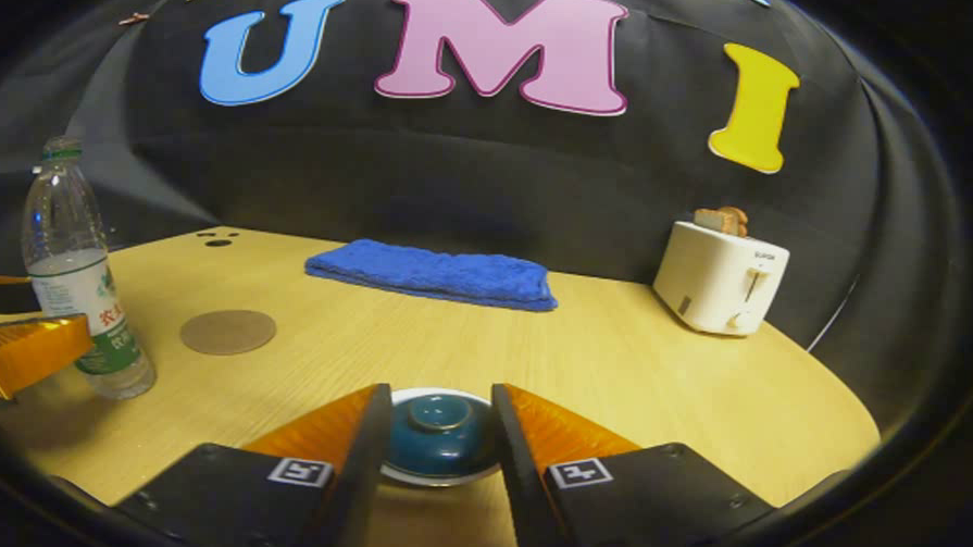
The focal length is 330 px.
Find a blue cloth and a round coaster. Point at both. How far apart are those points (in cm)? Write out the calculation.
Blue cloth: pixel (488, 280), depth ~ 45.3 cm
Round coaster: pixel (222, 331), depth ~ 26.4 cm
Gap across the image ~ 28.5 cm
Depth gap = 45.3 - 26.4 = 18.9 cm
Straight-line distance = sqrt(gap across the image**2 + depth gap**2) = sqrt(28.5**2 + 18.9**2) = 34.2 cm
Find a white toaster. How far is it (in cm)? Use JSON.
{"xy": [720, 274], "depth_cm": 30.8}
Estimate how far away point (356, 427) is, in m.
0.103
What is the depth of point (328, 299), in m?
0.376
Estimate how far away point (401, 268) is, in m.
0.469
